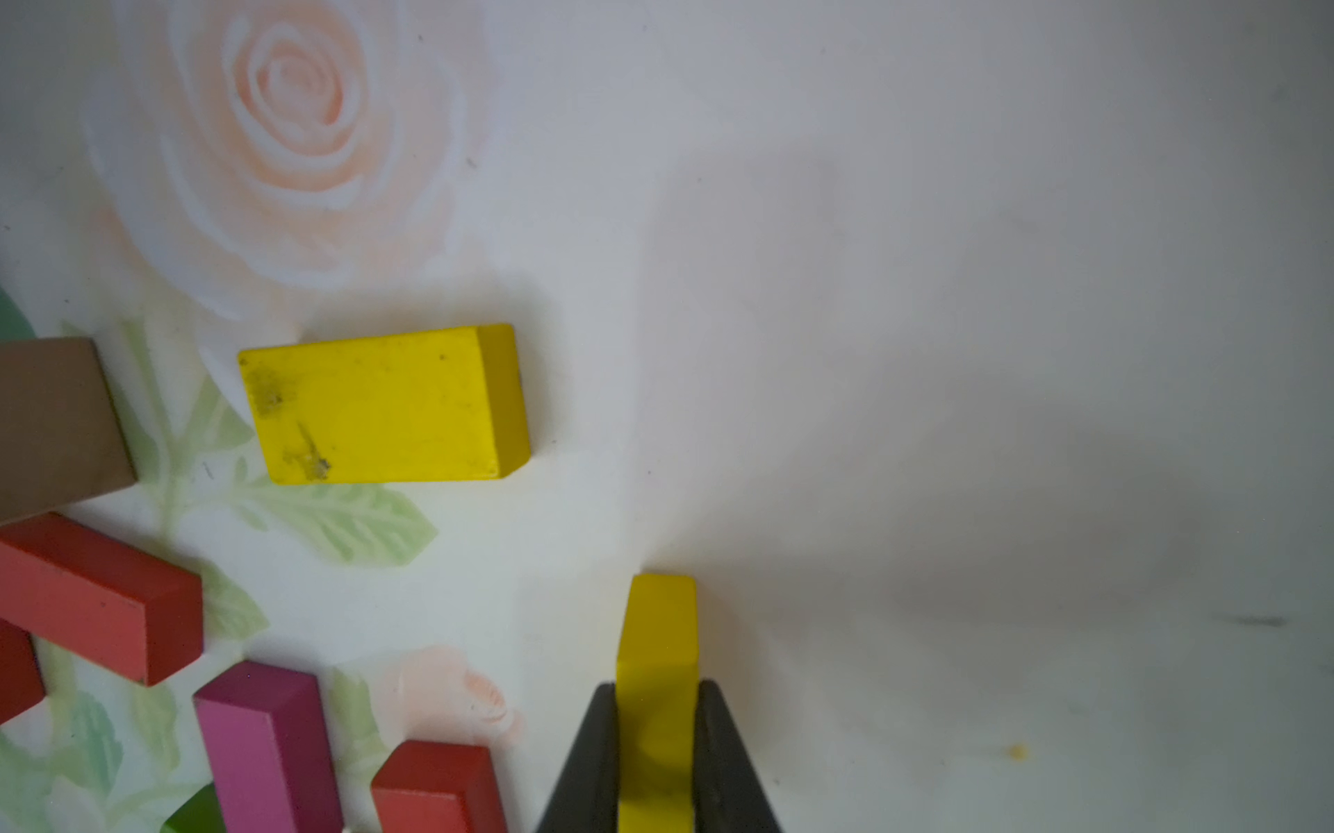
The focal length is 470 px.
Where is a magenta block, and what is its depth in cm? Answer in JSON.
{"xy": [261, 716], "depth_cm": 13.6}
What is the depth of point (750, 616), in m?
0.114
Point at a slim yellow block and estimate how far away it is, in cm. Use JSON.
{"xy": [382, 409], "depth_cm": 10.3}
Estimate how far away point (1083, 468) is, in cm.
9.3
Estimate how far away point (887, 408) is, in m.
0.098
